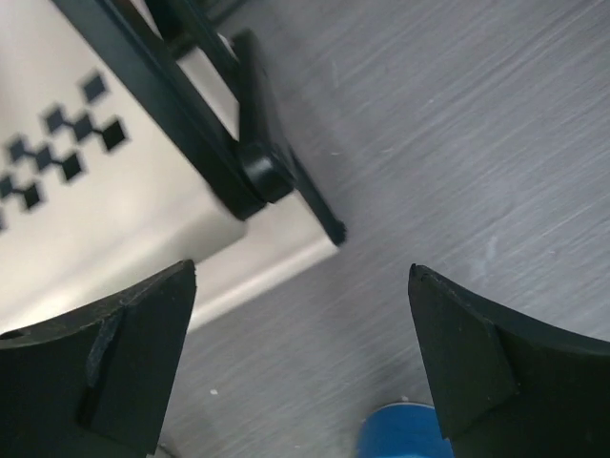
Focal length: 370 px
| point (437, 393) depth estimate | 4.6 inches |
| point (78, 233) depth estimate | 6.0 inches |
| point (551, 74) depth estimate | 12.6 inches |
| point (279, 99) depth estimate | 15.0 inches |
